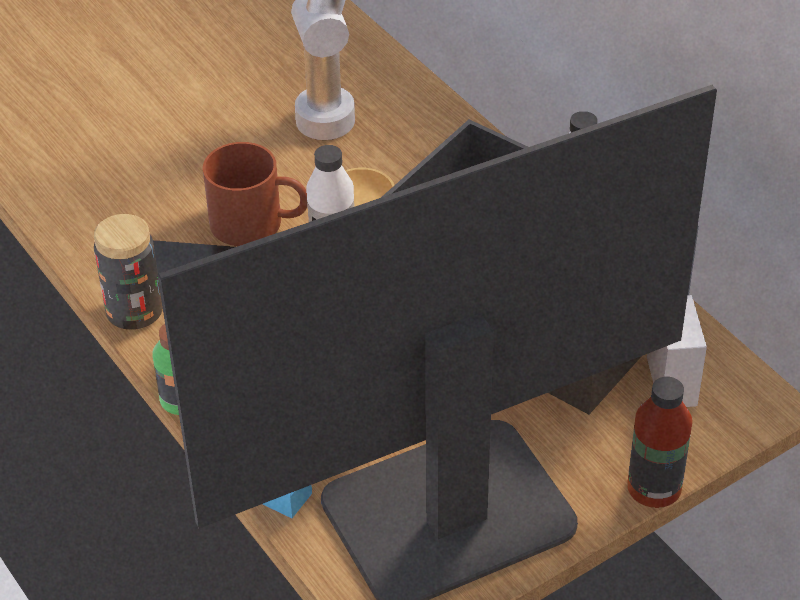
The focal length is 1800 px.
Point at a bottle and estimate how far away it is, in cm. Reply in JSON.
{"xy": [660, 445], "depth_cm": 172.8}
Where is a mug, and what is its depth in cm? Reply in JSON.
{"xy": [250, 204], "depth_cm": 202.6}
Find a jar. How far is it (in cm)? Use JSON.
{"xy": [127, 271], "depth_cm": 190.9}
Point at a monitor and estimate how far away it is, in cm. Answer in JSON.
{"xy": [436, 343], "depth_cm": 157.5}
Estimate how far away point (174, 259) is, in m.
2.045
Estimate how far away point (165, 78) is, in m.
2.290
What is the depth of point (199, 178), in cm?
215.4
